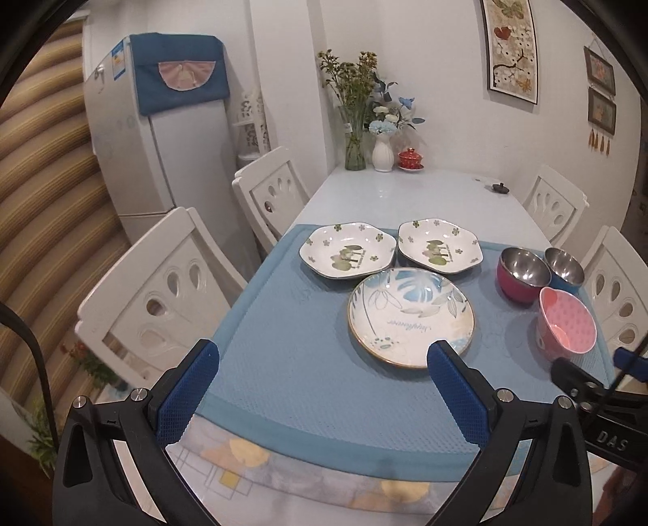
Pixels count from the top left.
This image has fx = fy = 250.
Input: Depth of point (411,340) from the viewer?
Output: 12.6 in
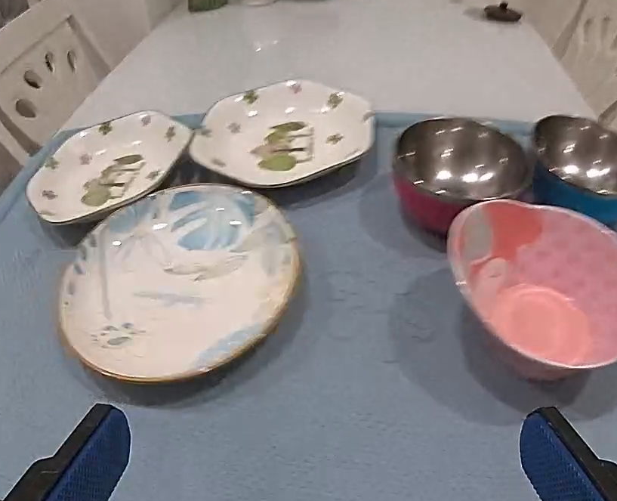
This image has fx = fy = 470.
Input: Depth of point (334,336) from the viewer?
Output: 12.3 in
